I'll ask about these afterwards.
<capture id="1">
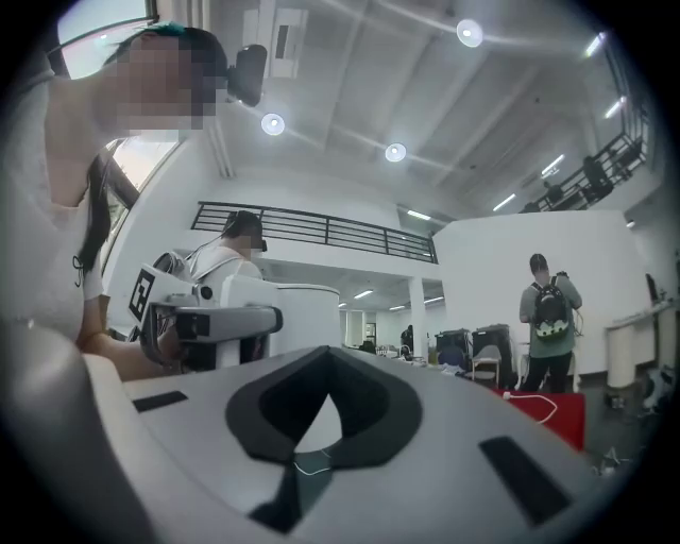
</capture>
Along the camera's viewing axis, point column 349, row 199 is 3.92 m out.
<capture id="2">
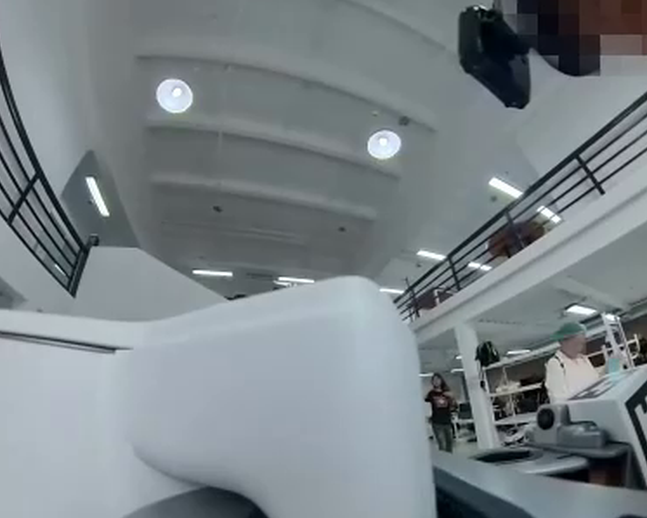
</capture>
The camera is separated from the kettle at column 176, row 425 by 0.07 m.
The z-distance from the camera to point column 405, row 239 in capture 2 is 5.44 m.
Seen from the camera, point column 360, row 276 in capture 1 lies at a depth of 3.83 m.
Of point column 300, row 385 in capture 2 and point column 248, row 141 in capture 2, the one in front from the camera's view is point column 300, row 385 in capture 2.
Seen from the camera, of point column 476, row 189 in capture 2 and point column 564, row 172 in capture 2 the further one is point column 476, row 189 in capture 2.
